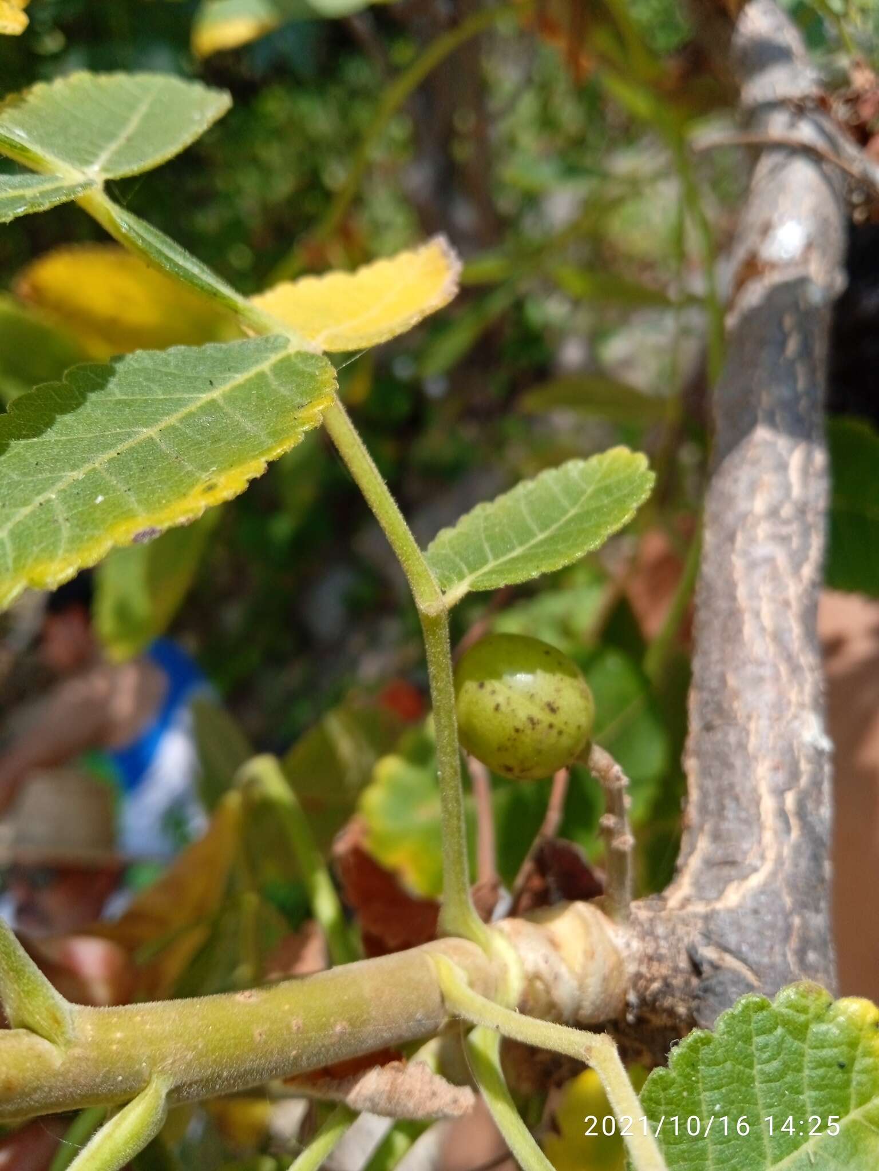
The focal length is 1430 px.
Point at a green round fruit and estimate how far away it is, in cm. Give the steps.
Pixel: (522, 706)
Edge pixels: (476, 643), (565, 766)
Span in pixels = sqrt((565 - 476)^2 + (766 - 643)^2) = 152 px
True span: about 2.0 cm
Depth = focal length * true span / span in pixels = 1430 * 2.0 / 152 = 18.8 cm
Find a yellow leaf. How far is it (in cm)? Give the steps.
Pixel: (118, 302)
Edge pixels: (20, 274), (236, 333)
Span in pixels = sqrt((236 - 20)^2 + (333 - 274)^2) = 224 px
True span: about 4.5 cm
Depth = focal length * true span / span in pixels = 1430 * 4.5 / 224 = 28.7 cm
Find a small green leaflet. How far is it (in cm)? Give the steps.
Pixel: (539, 522)
Edge pixels: (436, 576), (649, 471)
Span in pixels = sqrt((649 - 436)^2 + (576 - 471)^2) = 237 px
True span: about 3.0 cm
Depth = focal length * true span / span in pixels = 1430 * 3.0 / 237 = 18.1 cm
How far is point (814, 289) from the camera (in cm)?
24.0
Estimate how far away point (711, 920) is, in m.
0.192
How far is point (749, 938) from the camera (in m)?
0.190
